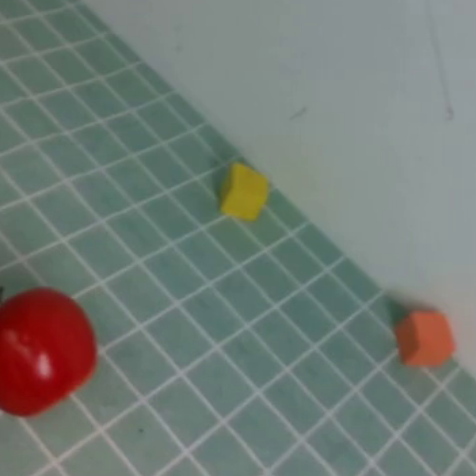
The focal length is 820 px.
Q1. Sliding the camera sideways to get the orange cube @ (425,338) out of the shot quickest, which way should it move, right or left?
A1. Left

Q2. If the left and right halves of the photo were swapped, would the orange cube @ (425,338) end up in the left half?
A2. Yes

